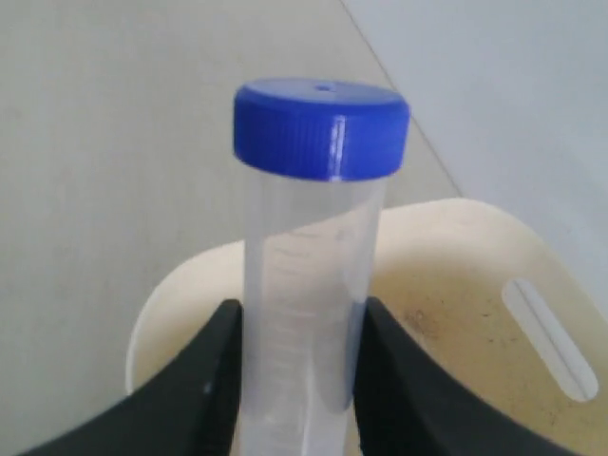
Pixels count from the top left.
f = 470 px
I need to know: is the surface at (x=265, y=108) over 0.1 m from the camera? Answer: no
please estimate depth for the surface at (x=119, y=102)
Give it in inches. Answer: about 17.0 in
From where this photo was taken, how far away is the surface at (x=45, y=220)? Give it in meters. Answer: about 0.342 m
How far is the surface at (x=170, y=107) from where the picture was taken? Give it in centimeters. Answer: about 44.6 cm
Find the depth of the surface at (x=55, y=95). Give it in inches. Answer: about 16.4 in
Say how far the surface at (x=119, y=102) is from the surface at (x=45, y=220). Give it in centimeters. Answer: about 14.0 cm
